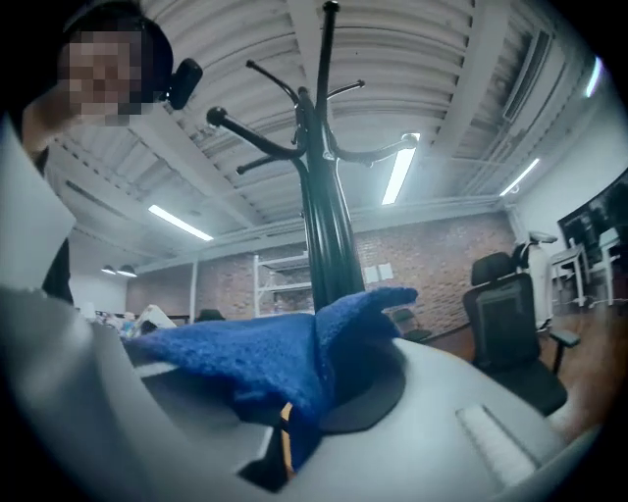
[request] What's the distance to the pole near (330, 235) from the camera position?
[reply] Estimated at 0.129 metres.
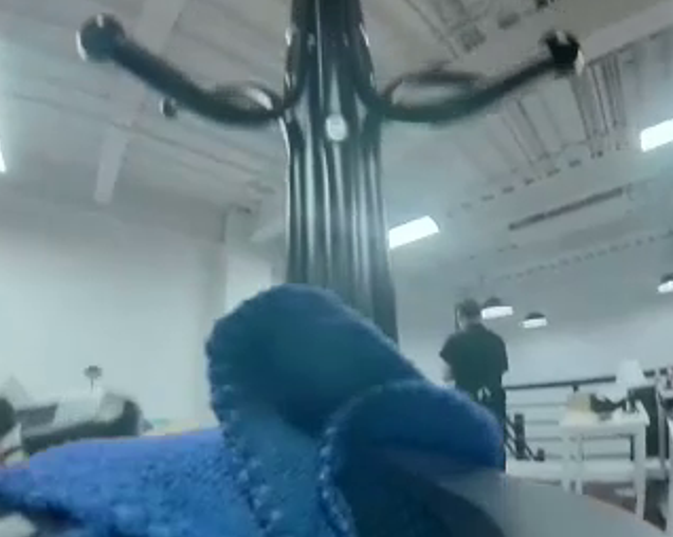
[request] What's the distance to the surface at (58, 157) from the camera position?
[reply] Estimated at 2.339 metres.
